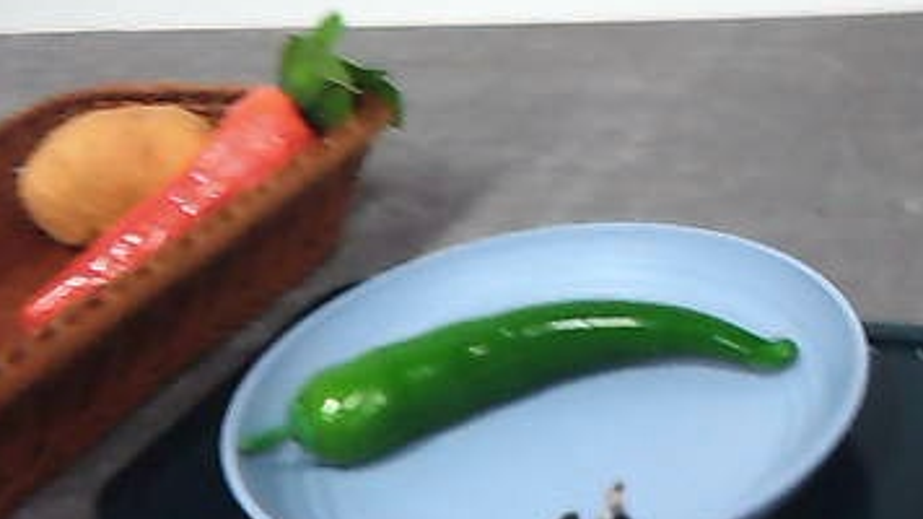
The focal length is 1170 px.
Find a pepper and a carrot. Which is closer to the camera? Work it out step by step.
Pepper: at (369, 406), depth ≈ 36.2 cm
Carrot: at (257, 133), depth ≈ 48.5 cm
Depths: 36.2 < 48.5
Answer: pepper
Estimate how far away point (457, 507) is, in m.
0.349
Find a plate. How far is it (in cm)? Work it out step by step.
Pixel: (709, 445)
Edge pixels: (224, 473), (864, 341)
Size in the image = √((864 - 224)² + (473 - 341)²) = 653 px
True size ≈ 19.0 cm
Depth = focal length · true size / size in the image = 1170 · 19.0 / 653 = 34.0 cm
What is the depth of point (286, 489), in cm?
35.5
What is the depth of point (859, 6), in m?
0.730
